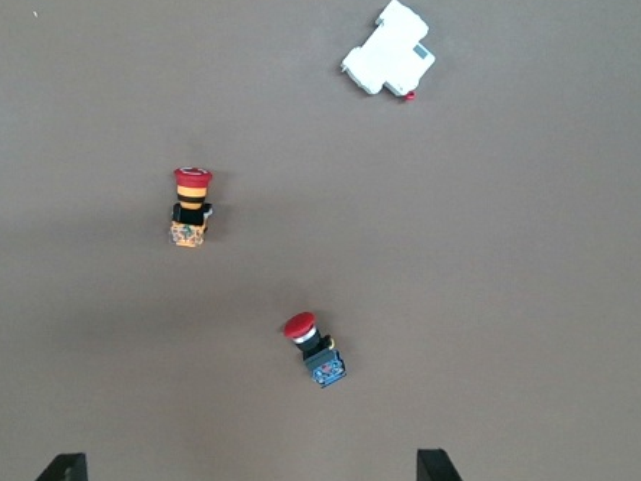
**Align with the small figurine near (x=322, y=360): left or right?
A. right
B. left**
A

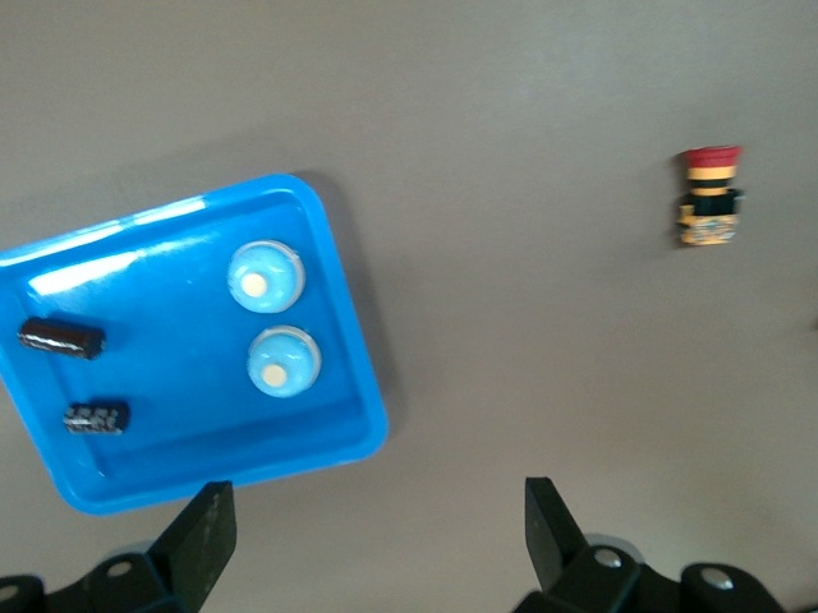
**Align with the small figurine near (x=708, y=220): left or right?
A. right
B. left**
A

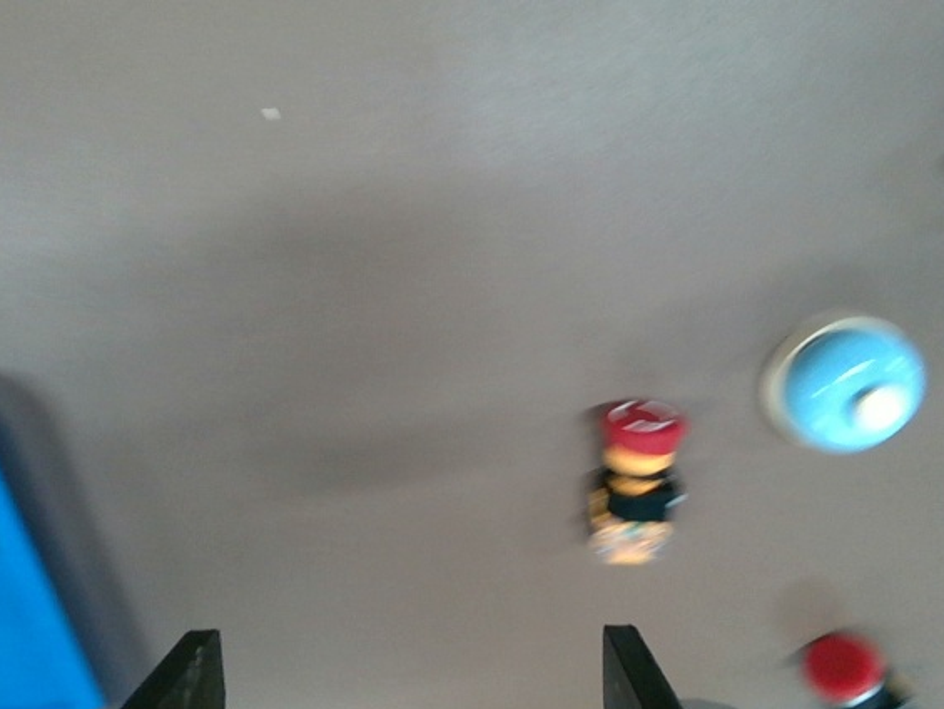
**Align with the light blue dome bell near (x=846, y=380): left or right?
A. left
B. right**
B

